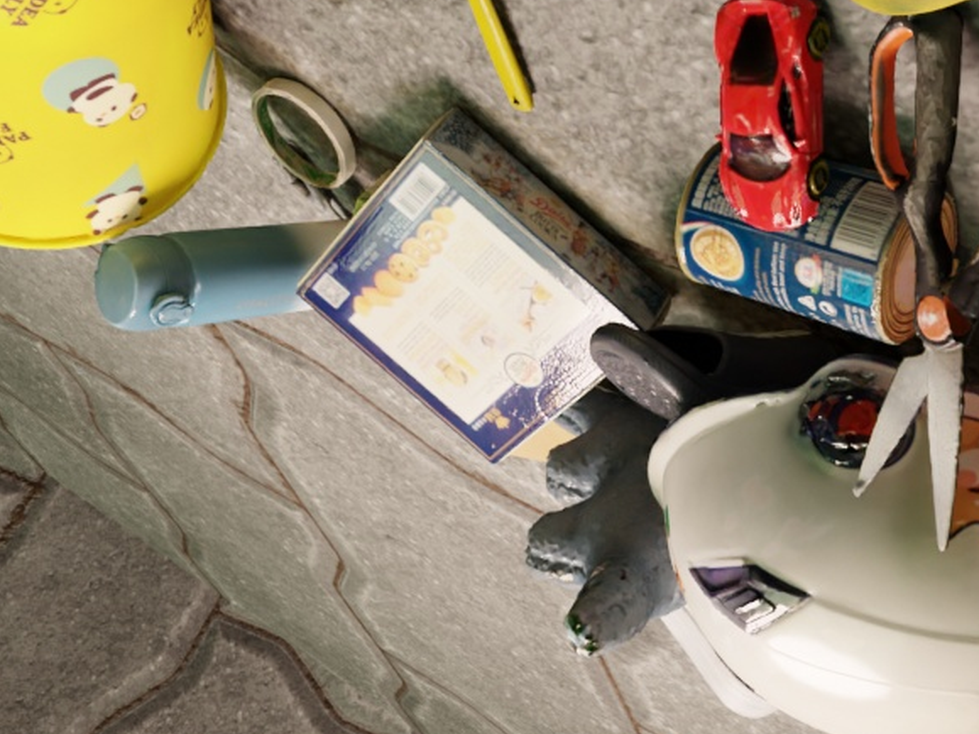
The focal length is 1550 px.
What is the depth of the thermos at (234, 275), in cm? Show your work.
Edge pixels: (94, 276), (322, 255)
Actual size parallel to the image plane ≈ 15.4 cm
Size in pixels = √((322 − 94)² + (276 − 255)²) = 229 px
Depth = focal length × actual size / size in pixels = 1550 × 15.4 / 229 = 104.2 cm
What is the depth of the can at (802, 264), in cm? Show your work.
Edge pixels: (681, 197), (916, 273)
Actual size parallel to the image plane ≈ 11.7 cm
Size in pixels = √((916 − 681)² + (273 − 197)²) = 247 px
Depth = focal length × actual size / size in pixels = 1550 × 11.7 / 247 = 73.4 cm
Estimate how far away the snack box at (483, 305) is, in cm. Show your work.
Edge pixels: (369, 196), (590, 390)
Actual size parallel to the image plane ≈ 18.7 cm
Size in pixels = √((590 − 369)² + (390 − 196)²) = 294 px
Depth = focal length × actual size / size in pixels = 1550 × 18.7 / 294 = 98.6 cm
